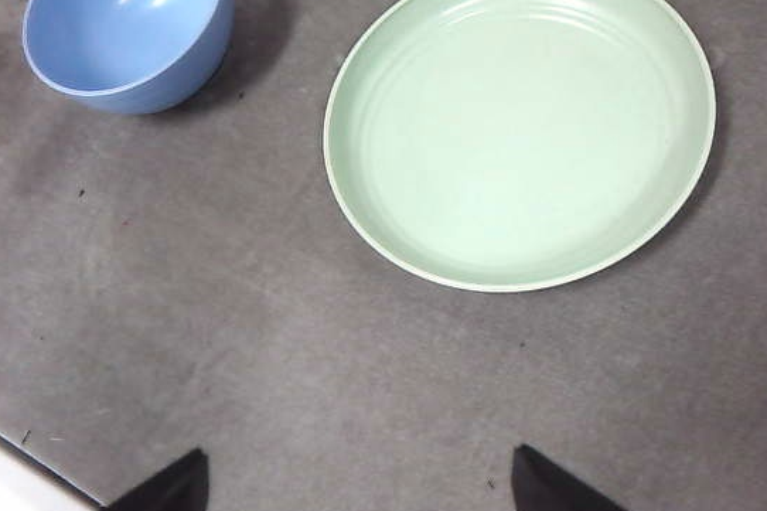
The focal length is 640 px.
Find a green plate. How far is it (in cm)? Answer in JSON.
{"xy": [520, 129], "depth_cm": 35.9}
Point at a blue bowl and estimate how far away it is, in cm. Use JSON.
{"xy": [129, 44], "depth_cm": 43.7}
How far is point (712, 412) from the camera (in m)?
0.298
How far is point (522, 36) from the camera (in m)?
0.375
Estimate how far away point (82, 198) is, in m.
0.419
